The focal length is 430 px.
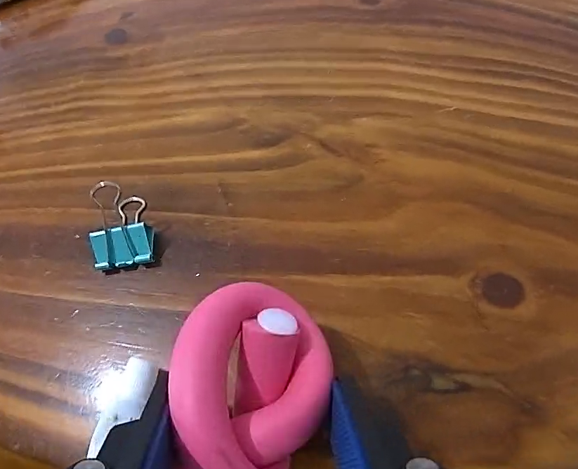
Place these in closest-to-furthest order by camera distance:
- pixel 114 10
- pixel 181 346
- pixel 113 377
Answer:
pixel 181 346
pixel 113 377
pixel 114 10

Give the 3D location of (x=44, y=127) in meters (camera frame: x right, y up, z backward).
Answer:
(-0.144, 0.068, -0.223)

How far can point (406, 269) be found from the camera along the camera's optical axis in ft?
0.507

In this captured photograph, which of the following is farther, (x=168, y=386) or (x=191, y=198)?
(x=191, y=198)

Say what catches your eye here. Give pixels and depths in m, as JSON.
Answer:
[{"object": "knotted pink foam roller", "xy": [241, 417], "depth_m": 0.097}]

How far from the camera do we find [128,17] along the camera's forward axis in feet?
0.903

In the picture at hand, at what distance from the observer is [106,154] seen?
202 millimetres

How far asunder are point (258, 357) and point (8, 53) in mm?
351

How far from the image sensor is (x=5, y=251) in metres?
0.180

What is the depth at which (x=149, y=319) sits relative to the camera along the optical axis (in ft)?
0.507

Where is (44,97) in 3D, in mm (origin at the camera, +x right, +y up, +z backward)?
(-157, 94, -240)

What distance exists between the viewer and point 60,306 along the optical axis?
16.1 cm

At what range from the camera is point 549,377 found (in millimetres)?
128

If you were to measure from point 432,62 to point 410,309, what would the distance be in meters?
0.142

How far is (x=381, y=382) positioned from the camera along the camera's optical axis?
13.5cm

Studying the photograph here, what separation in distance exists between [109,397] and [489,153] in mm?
185

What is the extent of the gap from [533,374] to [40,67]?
34.4 centimetres

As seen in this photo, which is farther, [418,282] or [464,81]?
[464,81]
